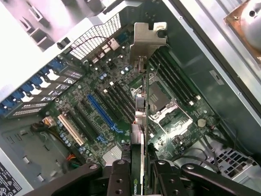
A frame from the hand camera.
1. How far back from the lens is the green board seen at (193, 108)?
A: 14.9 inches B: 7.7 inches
A
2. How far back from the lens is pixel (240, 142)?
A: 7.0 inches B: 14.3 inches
B
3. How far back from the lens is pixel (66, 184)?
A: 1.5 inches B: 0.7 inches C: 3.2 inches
C
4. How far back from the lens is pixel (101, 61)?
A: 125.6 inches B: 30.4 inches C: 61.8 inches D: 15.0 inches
D
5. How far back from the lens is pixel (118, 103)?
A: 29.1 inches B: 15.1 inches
B
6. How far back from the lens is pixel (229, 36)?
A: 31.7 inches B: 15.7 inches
B
